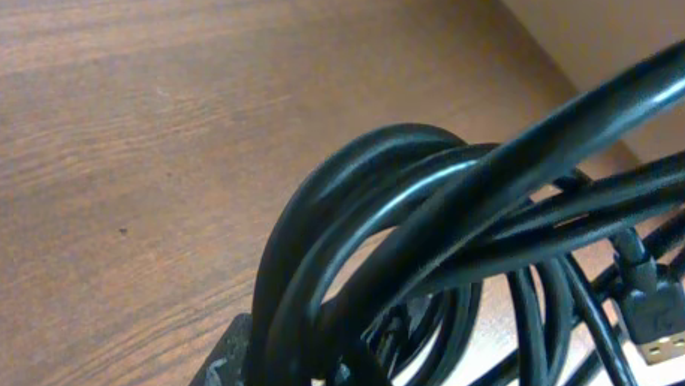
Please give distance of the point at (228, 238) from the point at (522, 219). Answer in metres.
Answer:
roughly 0.335 metres
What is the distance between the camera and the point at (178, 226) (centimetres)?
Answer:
I'd say 38.6 centimetres.
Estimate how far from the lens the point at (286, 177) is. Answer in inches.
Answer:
Around 18.2 inches.
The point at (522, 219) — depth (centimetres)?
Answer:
Roughly 9.6 centimetres.
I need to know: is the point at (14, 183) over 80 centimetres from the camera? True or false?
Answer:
False.
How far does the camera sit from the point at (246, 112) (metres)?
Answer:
Its depth is about 0.475 metres.
